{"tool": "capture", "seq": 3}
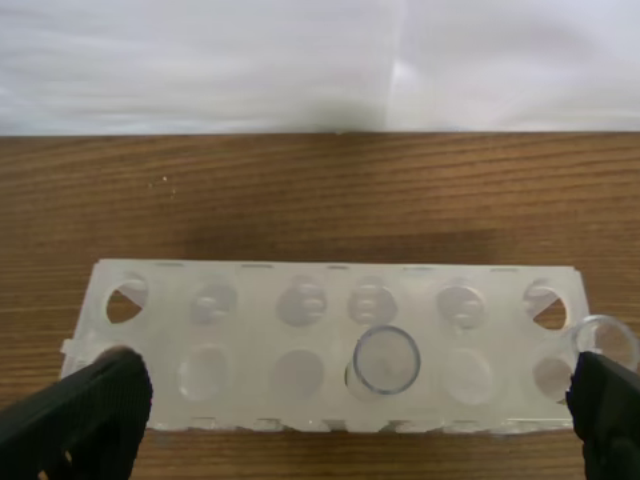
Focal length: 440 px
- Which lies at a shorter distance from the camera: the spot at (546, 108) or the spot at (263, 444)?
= spot at (263, 444)
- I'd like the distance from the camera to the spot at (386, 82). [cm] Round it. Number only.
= 26
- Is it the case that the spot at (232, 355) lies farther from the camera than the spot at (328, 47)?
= No
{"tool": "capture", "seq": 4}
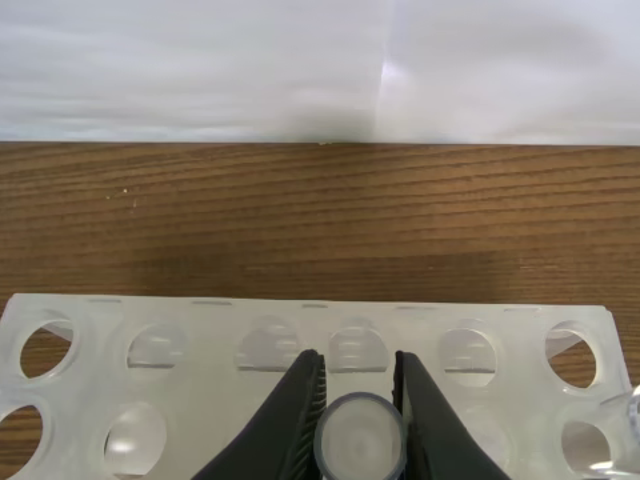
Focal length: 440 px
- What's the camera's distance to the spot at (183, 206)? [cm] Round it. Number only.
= 26
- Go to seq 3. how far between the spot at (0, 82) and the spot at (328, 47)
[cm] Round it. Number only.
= 20
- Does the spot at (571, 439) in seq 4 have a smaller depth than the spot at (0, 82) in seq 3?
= Yes
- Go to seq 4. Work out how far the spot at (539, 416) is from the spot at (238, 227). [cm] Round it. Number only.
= 18
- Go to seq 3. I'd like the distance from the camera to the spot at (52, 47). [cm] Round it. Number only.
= 26
